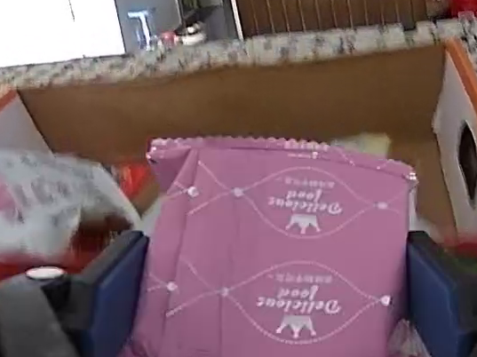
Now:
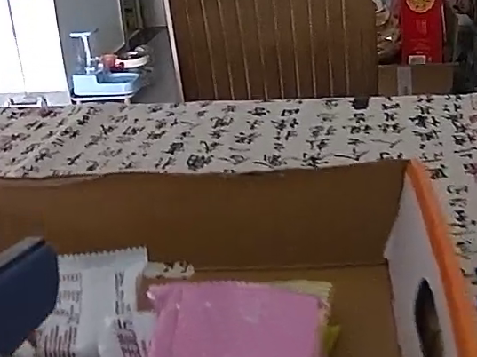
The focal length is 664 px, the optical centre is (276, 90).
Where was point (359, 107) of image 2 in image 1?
[408, 31]
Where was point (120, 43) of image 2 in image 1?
[177, 22]
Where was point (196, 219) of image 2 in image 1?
[272, 103]
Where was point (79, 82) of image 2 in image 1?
hidden
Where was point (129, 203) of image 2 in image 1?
[214, 93]
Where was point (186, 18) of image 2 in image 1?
out of view
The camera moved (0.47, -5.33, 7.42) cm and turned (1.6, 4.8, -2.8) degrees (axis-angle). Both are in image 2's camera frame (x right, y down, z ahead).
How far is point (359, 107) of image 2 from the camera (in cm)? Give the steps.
In image 1: (408, 31)
Lens distortion: small
With the camera's turn undone = (408, 31) rotated by (-1.6, -4.8, 2.8) degrees = (353, 55)
Shift in y = 55 − 107 = -52 px
Pixels from centre = 55 − 90 = -35 px
Depth = (focal length × move down − pixels from centre × move ahead) / shift = (664 × (-5.33) − (-35) × 7.42) / (-52) = (-3539.12 − (-259.7)) / (-52) = -3279.42 / (-52) = 63.1 cm
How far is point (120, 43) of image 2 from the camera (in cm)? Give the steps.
In image 1: (177, 22)
Lens distortion: small
With the camera's turn undone = (177, 22) rotated by (-1.6, -4.8, 2.8) degrees = (123, 34)
Shift in y = 34 − 43 = -9 px, too small to triangulate
Depth by eye ≈ 348.7 cm
